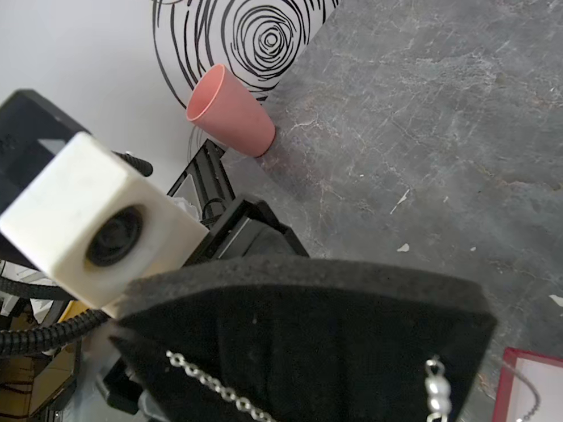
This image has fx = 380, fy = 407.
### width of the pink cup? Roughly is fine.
Approximately 0.07 m.

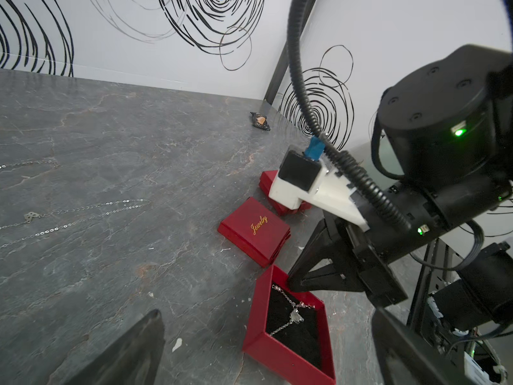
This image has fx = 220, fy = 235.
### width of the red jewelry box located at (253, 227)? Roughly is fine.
Approximately 0.09 m.

